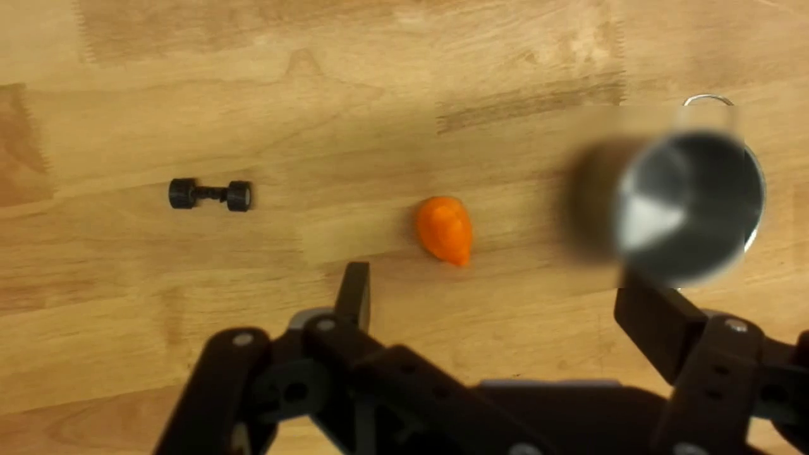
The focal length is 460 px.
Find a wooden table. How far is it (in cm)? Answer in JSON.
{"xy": [354, 127], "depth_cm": 32.2}
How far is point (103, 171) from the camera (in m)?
0.321
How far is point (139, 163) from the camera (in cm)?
32.1
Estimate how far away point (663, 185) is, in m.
0.339
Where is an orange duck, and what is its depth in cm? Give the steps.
Position in the image: (444, 229)
Edge pixels: (442, 196), (442, 261)
Apparent size = 261 - 196 = 65 px
Physical size ≈ 4.4 cm
Distance = focal length · physical size / apparent size = 460 · 4.4 / 65 = 31.1 cm
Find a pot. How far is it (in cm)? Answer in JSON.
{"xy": [695, 203], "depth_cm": 33.3}
